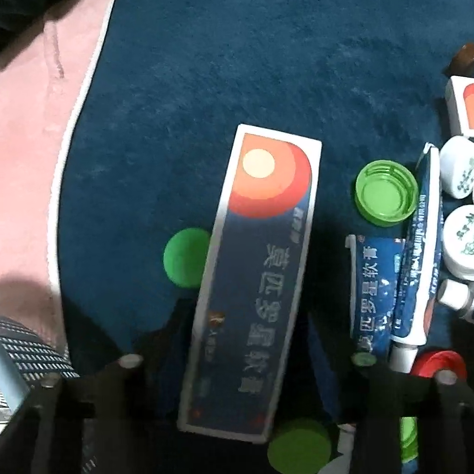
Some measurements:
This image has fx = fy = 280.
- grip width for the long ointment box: 4 cm.
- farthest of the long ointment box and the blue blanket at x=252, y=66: The blue blanket.
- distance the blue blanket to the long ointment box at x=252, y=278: 13 cm.
